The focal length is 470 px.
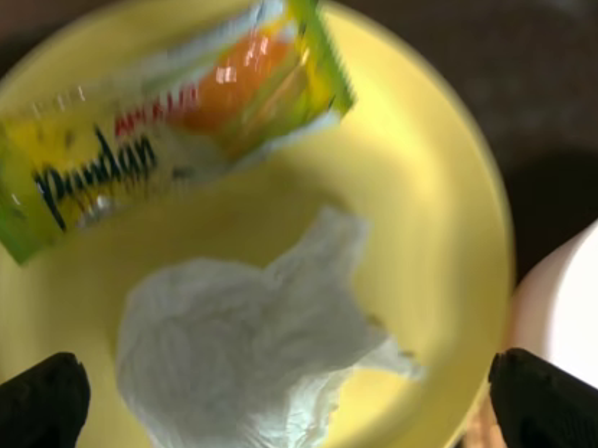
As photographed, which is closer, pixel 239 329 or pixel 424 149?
pixel 239 329

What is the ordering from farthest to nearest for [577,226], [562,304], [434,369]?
[577,226], [434,369], [562,304]

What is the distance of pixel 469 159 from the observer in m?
0.174

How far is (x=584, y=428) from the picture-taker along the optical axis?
7.0cm

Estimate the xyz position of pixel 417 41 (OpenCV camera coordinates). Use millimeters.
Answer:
(52, -80, 204)

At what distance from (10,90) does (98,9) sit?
59 mm

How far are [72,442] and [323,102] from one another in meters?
0.128

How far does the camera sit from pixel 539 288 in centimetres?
14.9

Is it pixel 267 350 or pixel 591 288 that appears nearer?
pixel 267 350

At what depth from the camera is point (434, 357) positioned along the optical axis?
6.61 inches

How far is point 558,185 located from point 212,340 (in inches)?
6.12

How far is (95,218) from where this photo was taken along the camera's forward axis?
0.163 m

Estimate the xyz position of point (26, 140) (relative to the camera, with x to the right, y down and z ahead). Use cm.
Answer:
(-8.9, -2.7, 14.8)

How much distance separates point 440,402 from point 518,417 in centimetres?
7.4

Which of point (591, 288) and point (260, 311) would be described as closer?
point (260, 311)

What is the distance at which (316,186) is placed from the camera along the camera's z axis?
181 millimetres

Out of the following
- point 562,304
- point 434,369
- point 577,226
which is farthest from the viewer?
point 577,226

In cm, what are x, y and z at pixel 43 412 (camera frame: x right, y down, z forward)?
(-4.3, 3.2, 7.9)

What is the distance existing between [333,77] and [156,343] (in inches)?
4.27

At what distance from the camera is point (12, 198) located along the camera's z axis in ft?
0.491

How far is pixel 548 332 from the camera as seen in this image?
138 millimetres

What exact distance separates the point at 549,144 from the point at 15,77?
210 millimetres

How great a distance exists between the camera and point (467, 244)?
175 mm
